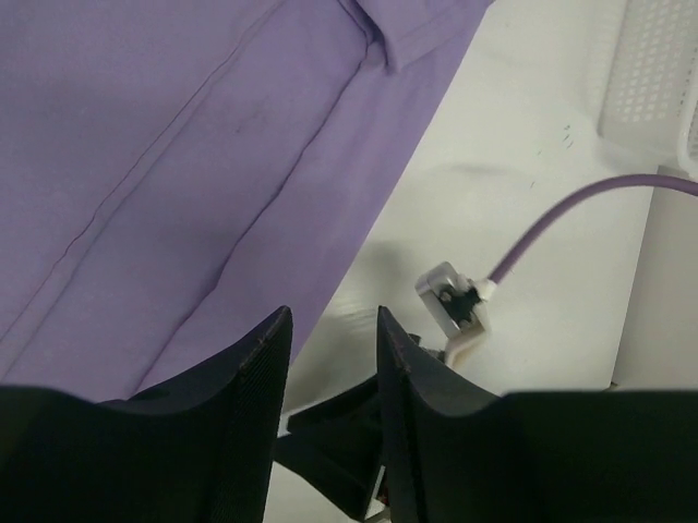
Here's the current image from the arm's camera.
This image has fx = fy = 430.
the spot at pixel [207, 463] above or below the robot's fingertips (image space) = below
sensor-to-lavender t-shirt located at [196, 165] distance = 257 mm
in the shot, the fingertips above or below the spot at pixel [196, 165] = below
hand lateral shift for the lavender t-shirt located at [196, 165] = 87 mm left
